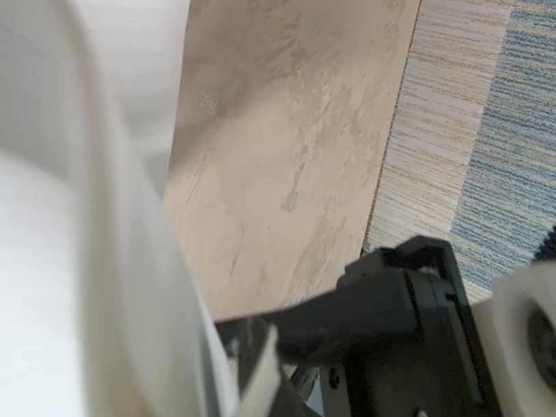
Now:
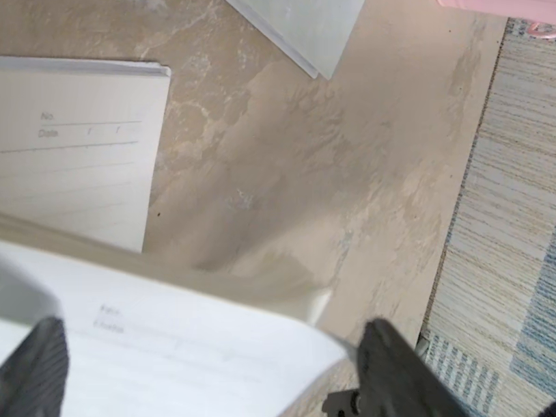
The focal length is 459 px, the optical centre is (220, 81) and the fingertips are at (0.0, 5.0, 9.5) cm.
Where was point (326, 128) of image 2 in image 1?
[284, 33]
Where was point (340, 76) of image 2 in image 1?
out of view
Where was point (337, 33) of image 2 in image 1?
out of view
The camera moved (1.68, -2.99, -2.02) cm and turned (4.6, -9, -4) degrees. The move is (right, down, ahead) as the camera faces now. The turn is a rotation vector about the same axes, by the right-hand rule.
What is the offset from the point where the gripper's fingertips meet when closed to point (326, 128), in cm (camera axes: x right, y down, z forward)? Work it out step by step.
Match in image 1: (284, 33)
Lens distortion: small, but non-square pixels can throw off triangulation
Depth ≈ 29.5 cm
Right of the camera ≈ 6.8 cm
Down from the camera ≈ 2.8 cm
From the fingertips = (right, down, depth) - fingertips = (6.8, 2.8, 29.5) - (0.0, 5.0, 9.5) = (6.8, -2.2, 20.0) cm
Would closing now pinch that exact spot? no
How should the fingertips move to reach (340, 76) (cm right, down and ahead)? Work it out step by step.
Match in image 1: out of view, so can't triangulate
Depth ≈ 29.1 cm
Right of the camera = (x - centre x) · depth / focal length = (340 - 220) · 29.1 / 459 = 7.6 cm
Down from the camera = (y - centre y) · depth / focal length = (76 - 81) · 29.1 / 459 = -0.3 cm
From the fingertips = (right, down, depth) - fingertips = (7.6, -0.3, 29.1) - (0.0, 5.0, 9.5) = (7.6, -5.3, 19.6) cm
Would closing now pinch that exact spot? no
